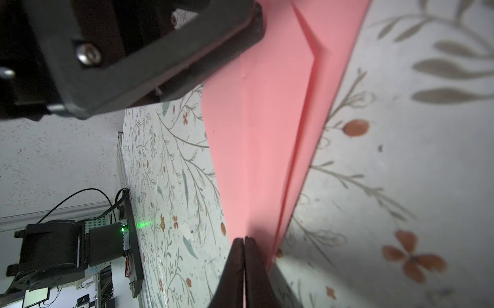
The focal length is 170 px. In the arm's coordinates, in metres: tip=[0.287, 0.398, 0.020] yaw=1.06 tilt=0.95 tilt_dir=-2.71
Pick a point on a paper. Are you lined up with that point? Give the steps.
Paper: pixel (268, 97)
Spot straight below the gripper: (251, 244)
Gap right in the picture ≈ 0.018 m
Gap up in the picture ≈ 0.073 m
Picture right, in the arm's axes = (cos(yaw), sin(yaw)) = (cos(1.06), sin(1.06)) = (0.489, 0.872)
Picture up, in the arm's axes = (-sin(yaw), cos(yaw)) = (-0.872, 0.489)
Move = gap right · picture right + gap up · picture up = 0.018 · (0.489, 0.872) + 0.073 · (-0.872, 0.489) = (-0.055, 0.051) m
Target = tip + move = (0.287, 0.398) + (-0.055, 0.051) = (0.232, 0.449) m
Distance to move = √((-0.055)² + 0.051²) = 0.075 m
Lined up (within 0.02 m)? 0.075 ≥ 0.02, so no
